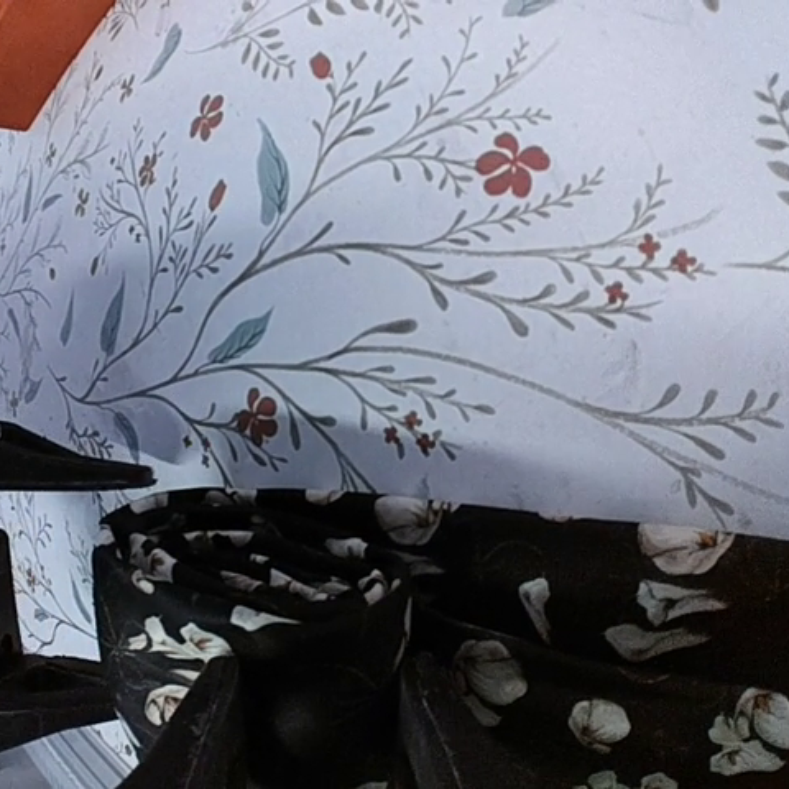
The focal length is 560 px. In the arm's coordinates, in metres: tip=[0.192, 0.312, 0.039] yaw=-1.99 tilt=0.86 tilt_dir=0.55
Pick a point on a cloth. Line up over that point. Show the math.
Cloth: at (648, 656)
Going straight down, the gripper lands at: (321, 677)
Gap right in the image ≈ 0.051 m
Gap up in the image ≈ 0.005 m
Image right, in the arm's axes = (cos(yaw), sin(yaw)) = (cos(-1.99), sin(-1.99)) = (-0.407, -0.913)
Image up, in the arm's axes = (-sin(yaw), cos(yaw)) = (0.913, -0.407)
Move = gap right · image right + gap up · image up = 0.051 · (-0.407, -0.913) + 0.005 · (0.913, -0.407) = (-0.016, -0.049) m
Goal = tip + move = (0.192, 0.312) + (-0.016, -0.049) = (0.176, 0.263) m
Length of the move = √((-0.016)² + (-0.049)²) = 0.052 m
Lined up before the move (within 0.02 m)? 0.052 ≥ 0.02, so no
